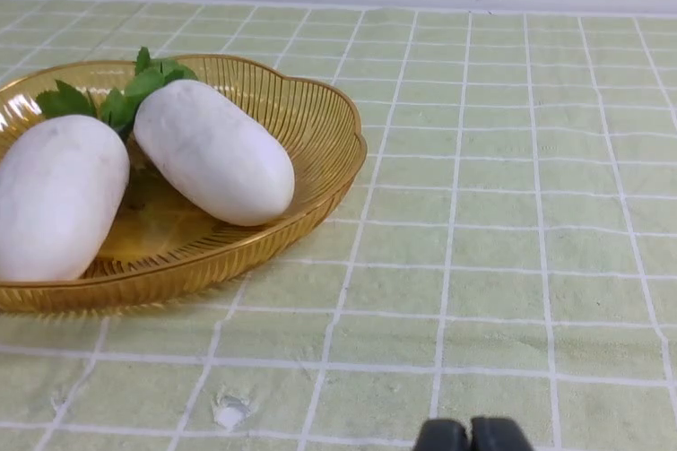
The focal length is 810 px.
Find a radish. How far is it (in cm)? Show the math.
Pixel: (221, 158)
Endpoints: (182, 194), (247, 114)
Size in the image = √((247 − 182)² + (194 − 114)²) = 103 px
True size ≈ 5.3 cm
Distance from the camera = focal length × true size / size in the image = 810 × 5.3 / 103 = 41.7 cm
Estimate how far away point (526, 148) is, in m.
0.512
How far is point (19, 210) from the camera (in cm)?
35.4
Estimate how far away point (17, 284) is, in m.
0.328
